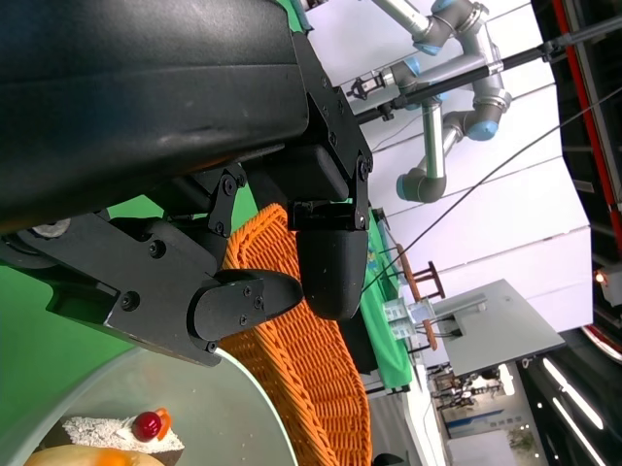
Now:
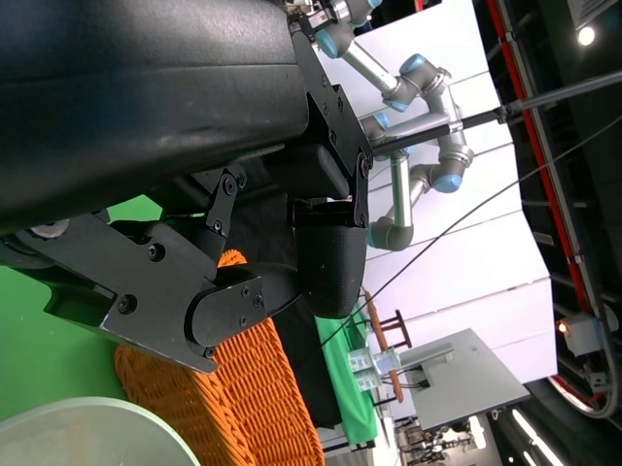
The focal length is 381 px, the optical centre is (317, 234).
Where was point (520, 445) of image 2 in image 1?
[549, 391]
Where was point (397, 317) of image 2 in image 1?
[431, 269]
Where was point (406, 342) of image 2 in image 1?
[440, 292]
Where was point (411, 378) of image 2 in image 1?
[443, 327]
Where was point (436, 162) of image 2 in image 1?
[471, 108]
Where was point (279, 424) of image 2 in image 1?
[324, 367]
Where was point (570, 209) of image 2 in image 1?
[614, 153]
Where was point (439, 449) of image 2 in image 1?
[468, 395]
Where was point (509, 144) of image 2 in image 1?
[551, 84]
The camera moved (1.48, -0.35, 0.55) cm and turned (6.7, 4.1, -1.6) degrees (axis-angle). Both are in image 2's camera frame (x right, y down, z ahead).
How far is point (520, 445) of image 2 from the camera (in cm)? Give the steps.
Match in image 1: (549, 391)
Lens distortion: small
With the camera's turn undone = (549, 391) rotated by (-6.7, -4.1, 1.6) degrees = (520, 445)
Shift in x = 520 - 520 = 0 px, too small to triangulate
Depth ≈ 545.8 cm
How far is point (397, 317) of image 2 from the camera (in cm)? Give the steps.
Match in image 1: (431, 269)
Lens distortion: small
With the camera's turn undone = (431, 269) rotated by (-6.7, -4.1, 1.6) degrees = (402, 316)
Shift in x = 402 - 397 = 5 px, too small to triangulate
Depth ≈ 121.9 cm
